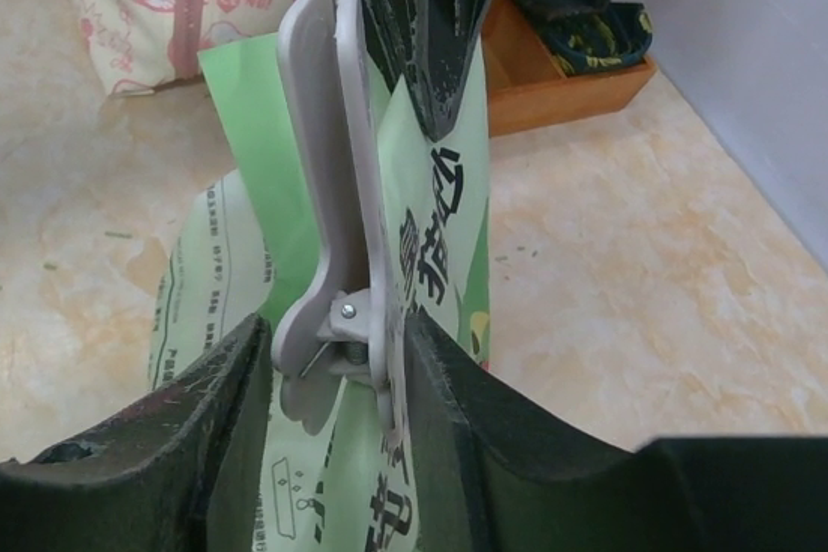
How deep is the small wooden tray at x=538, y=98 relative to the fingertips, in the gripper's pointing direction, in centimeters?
Looks like 28.6cm.
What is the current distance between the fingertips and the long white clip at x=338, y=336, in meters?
Distance is 0.002m.
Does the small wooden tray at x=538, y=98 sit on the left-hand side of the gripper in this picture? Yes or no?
no
